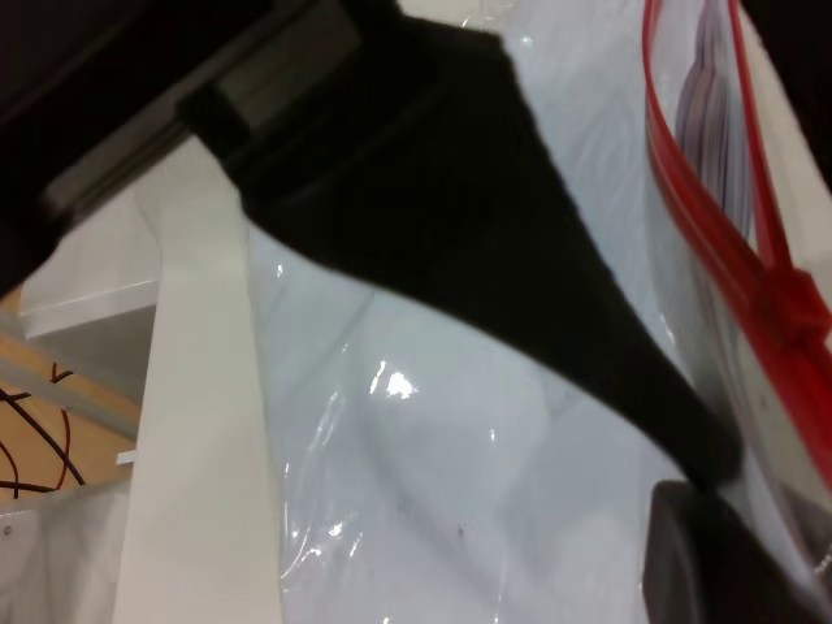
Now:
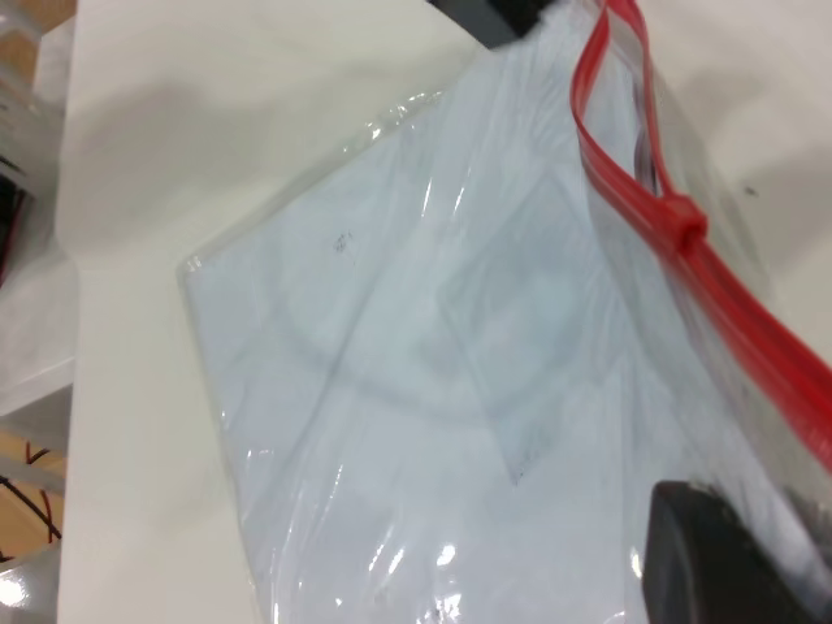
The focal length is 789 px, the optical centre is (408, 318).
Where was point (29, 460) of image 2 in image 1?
[54, 379]
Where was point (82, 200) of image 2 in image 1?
[170, 164]
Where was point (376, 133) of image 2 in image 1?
hidden
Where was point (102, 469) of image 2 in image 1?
[168, 498]
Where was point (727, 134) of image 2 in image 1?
out of view
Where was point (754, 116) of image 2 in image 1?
out of view
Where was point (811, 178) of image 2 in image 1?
out of view
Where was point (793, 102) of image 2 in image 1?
out of view
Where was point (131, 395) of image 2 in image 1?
[210, 415]
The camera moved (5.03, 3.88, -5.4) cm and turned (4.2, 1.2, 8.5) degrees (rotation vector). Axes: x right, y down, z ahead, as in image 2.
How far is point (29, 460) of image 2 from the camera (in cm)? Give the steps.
Same point in image 1: (54, 379)
Lens distortion: small
Corrected for the turn = (54, 379) rotated by (-4.2, -1.2, -8.5) degrees = (48, 492)
Disparity in y = 492 − 460 = 32 px
Pixels from centre = 492 − 318 = 174 px
Depth = (focal length × move down − pixels from centre × move ahead) ÷ disparity = (789 × 3.88 − 174 × (-5.4)) ÷ 32 = (3061.32 − (-939.6)) ÷ 32 = 4000.92 ÷ 32 = 125.0 cm
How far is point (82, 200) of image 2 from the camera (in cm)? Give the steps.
Same point in image 1: (170, 164)
Lens distortion: small
Corrected for the turn = (170, 164) rotated by (-4.2, -1.2, -8.5) degrees = (138, 260)
Disparity in y = 260 − 200 = 60 px
Pixels from centre = 260 − 318 = -58 px
Depth = (focal length × move down − pixels from centre × move ahead) ÷ disparity = (789 × 3.88 − (-58) × (-5.4)) ÷ 60 = (3061.32 − 313.2) ÷ 60 = 2748.12 ÷ 60 = 45.8 cm
